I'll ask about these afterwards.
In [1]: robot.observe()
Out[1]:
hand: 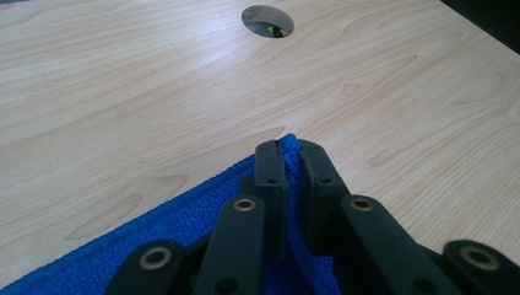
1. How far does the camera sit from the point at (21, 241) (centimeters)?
Roughly 12.0 cm
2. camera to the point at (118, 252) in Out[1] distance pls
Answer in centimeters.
Roughly 9.7 cm
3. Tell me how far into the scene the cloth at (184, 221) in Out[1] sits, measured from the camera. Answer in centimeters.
Roughly 11.5 cm
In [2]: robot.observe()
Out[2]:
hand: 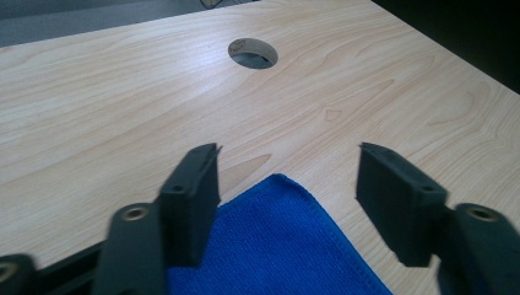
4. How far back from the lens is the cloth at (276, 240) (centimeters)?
Roughly 14.7 cm
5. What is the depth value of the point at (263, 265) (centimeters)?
Roughly 14.1 cm
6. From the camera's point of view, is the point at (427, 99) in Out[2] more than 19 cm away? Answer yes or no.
Yes
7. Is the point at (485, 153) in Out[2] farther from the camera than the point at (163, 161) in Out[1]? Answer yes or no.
Yes
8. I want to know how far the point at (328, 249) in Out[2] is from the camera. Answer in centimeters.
Roughly 14.7 cm
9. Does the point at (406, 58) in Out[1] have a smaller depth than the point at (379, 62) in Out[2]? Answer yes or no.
Yes
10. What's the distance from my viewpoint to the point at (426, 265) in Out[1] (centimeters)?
Roughly 5.1 cm
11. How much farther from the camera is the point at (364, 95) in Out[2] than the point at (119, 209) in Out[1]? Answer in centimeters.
12.0 cm
